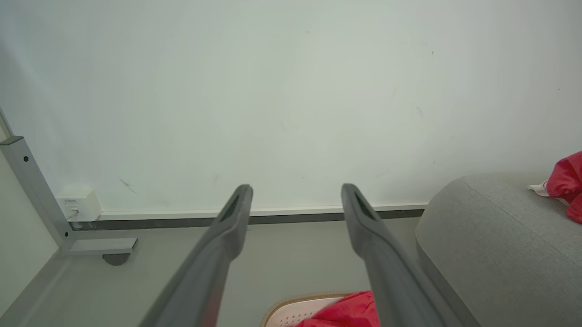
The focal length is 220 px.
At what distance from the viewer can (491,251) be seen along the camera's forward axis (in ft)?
1.446

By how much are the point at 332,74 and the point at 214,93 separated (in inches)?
12.77

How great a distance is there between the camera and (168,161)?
26.23 inches

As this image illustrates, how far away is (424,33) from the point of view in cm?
58.6

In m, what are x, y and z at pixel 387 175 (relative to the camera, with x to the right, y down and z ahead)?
(0.352, 0.006, 0.809)

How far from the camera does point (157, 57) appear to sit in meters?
0.531

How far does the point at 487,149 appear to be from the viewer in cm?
81.4

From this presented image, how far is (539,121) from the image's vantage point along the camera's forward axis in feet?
2.560

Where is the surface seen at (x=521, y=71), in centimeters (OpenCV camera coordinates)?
(74.3, -33.2, 67.2)

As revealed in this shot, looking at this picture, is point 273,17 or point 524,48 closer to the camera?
point 273,17

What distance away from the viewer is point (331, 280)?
0.652 meters

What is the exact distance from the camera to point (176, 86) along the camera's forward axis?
22.43 inches

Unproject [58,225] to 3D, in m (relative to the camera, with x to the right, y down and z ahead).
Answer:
(-0.610, 0.135, 0.547)

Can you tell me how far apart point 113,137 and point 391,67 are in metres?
0.812

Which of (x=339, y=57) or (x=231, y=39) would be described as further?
(x=339, y=57)

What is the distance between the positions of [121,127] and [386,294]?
29.51 inches

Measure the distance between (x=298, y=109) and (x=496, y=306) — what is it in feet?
2.112

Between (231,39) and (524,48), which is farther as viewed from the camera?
(524,48)

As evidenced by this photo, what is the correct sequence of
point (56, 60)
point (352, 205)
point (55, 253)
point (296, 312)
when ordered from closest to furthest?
point (352, 205) → point (296, 312) → point (56, 60) → point (55, 253)

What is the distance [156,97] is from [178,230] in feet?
1.485

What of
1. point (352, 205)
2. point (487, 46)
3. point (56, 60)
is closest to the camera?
point (352, 205)

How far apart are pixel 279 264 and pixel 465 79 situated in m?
0.817

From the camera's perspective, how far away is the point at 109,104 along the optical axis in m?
0.566
